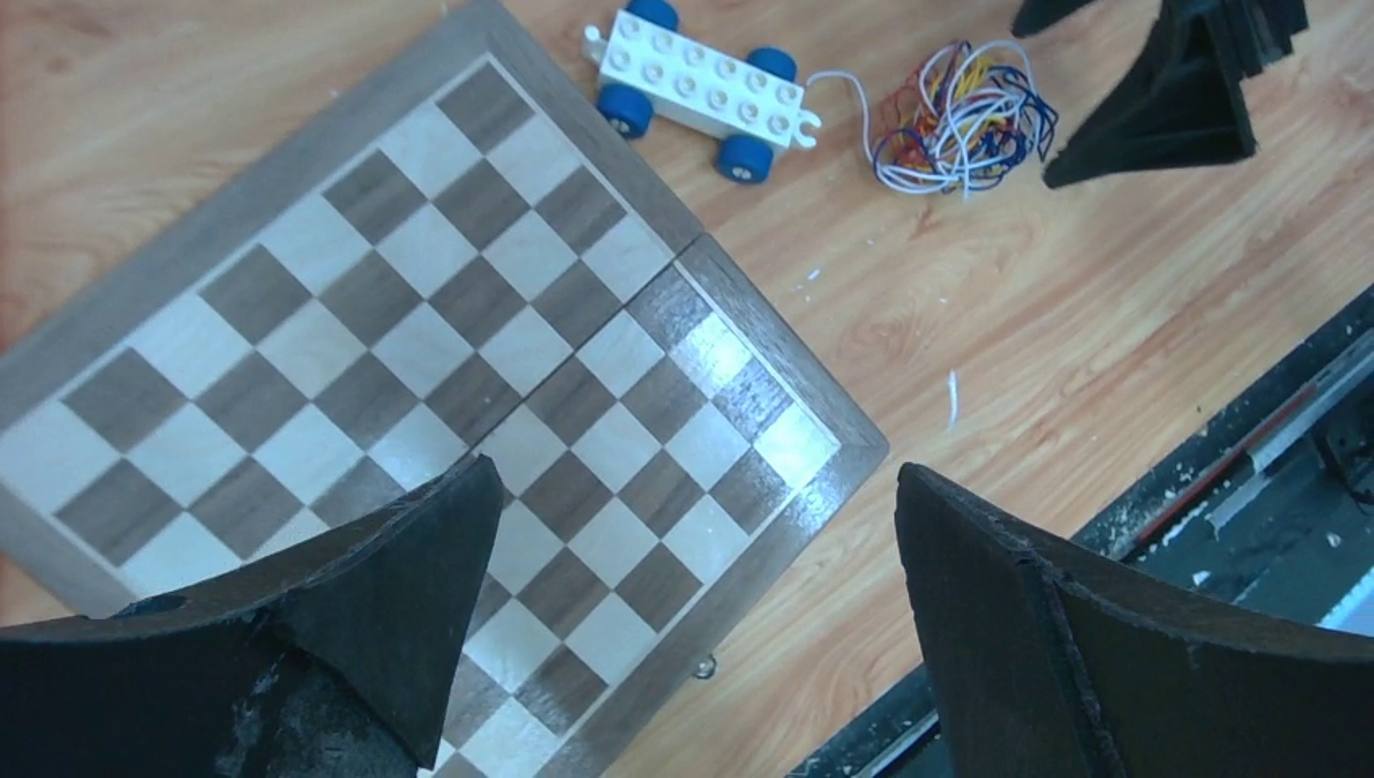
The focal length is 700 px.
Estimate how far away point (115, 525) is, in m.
0.27
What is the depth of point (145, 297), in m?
0.27
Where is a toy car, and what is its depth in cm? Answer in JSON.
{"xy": [665, 76], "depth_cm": 32.3}
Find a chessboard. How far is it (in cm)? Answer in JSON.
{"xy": [446, 292], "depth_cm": 29.9}
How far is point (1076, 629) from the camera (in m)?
0.08
